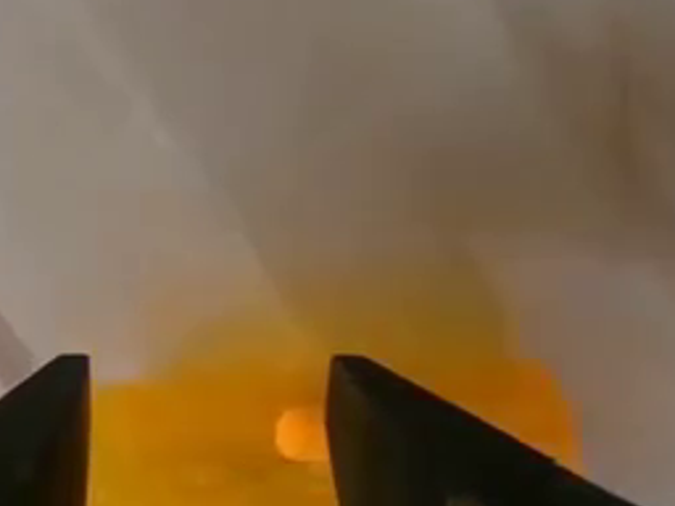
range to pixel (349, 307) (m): 0.136
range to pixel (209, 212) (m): 0.130
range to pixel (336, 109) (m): 0.124
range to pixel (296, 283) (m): 0.135
